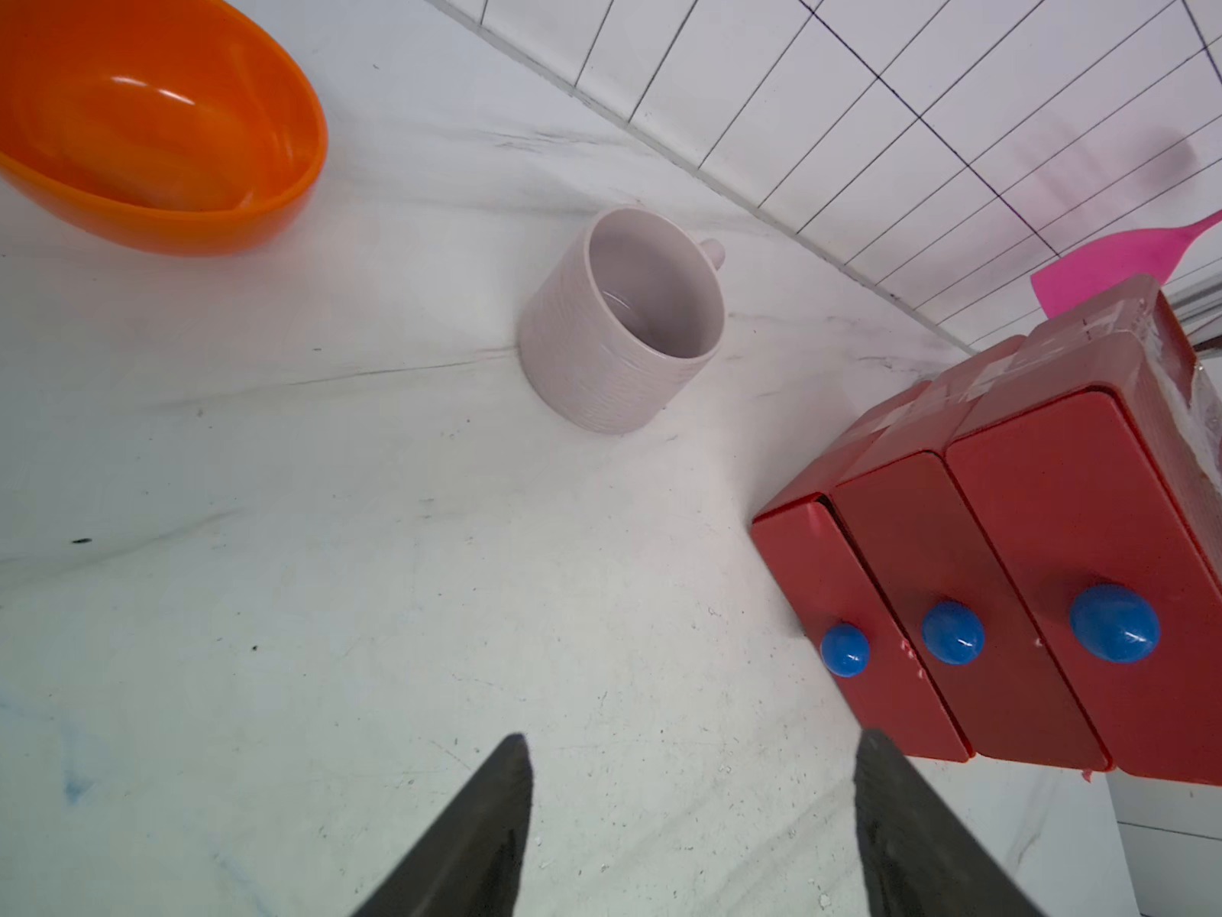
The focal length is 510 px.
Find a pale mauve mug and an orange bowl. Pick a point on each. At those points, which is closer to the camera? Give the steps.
Pale mauve mug: pixel (614, 354), depth ≈ 25.8 cm
Orange bowl: pixel (146, 112), depth ≈ 23.1 cm
Compare the depths: 23.1 < 25.8
Answer: orange bowl
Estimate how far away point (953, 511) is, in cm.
26.3
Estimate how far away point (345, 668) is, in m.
0.219
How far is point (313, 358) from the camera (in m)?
0.248
